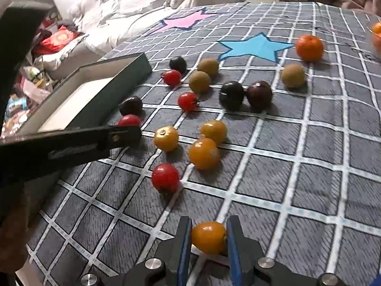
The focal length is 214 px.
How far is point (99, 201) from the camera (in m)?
0.174
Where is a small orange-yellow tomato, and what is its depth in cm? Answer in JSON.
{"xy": [208, 237], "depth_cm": 11.1}
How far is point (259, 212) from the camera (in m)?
0.134
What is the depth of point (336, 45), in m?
0.246
